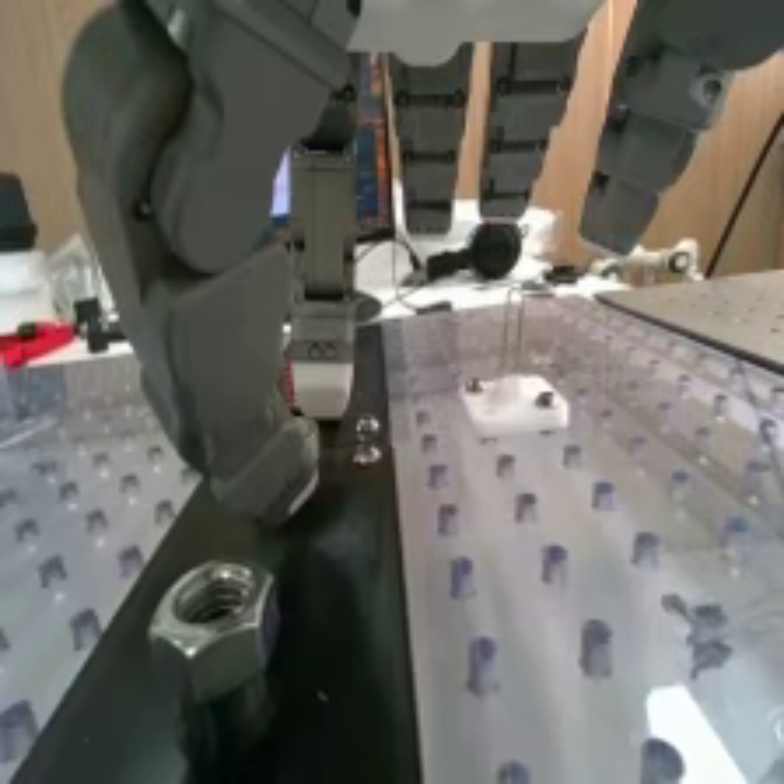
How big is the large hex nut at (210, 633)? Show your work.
Real size ≈ 2.0 cm
Edges: (152, 633), (274, 633)
Size in the image = 274 - 152 = 122 px
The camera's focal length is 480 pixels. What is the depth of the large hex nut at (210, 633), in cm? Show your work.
Depth = focal length * real size / size in the image = 480 * 2.0 / 122 = 7.9 cm
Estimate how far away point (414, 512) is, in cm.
15.2
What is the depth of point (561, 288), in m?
0.828
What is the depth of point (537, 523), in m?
0.139
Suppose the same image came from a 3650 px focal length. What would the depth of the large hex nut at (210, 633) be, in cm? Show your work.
Depth = focal length * real size / size in the image = 3650 * 2.0 / 122 = 59.8 cm
